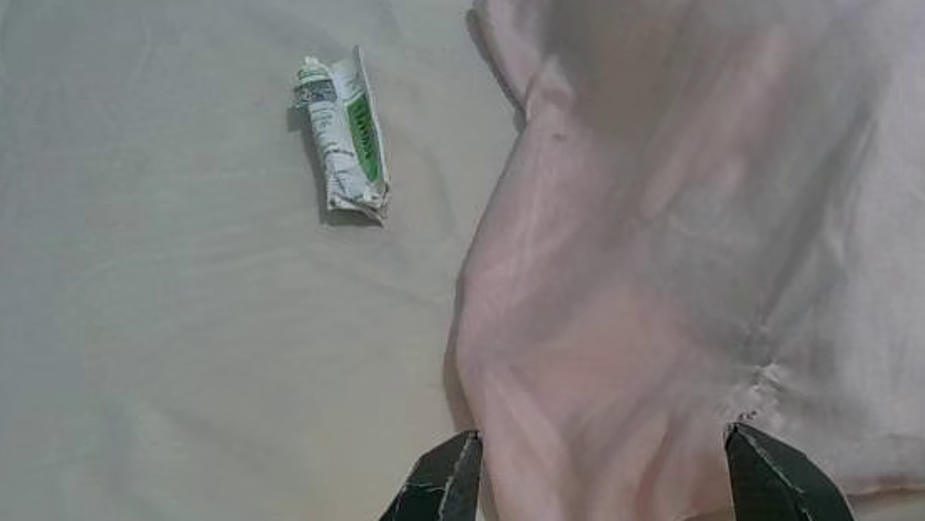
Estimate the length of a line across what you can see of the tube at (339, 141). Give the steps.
Actual span ≈ 3.8 cm
Edges: (316, 148), (381, 131)
Apparent span = √((381 - 316)² + (148 - 131)²) = 67 px
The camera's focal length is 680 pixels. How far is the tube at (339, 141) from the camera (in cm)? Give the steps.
Distance from the camera = focal length × actual span / apparent span = 680 × 3.8 / 67 = 38.6 cm
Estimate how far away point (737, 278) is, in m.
0.244
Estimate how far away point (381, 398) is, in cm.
30.8
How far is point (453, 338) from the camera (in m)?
0.326
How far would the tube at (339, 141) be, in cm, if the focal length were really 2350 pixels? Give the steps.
Distance from the camera = focal length × actual span / apparent span = 2350 × 3.8 / 67 = 133.3 cm
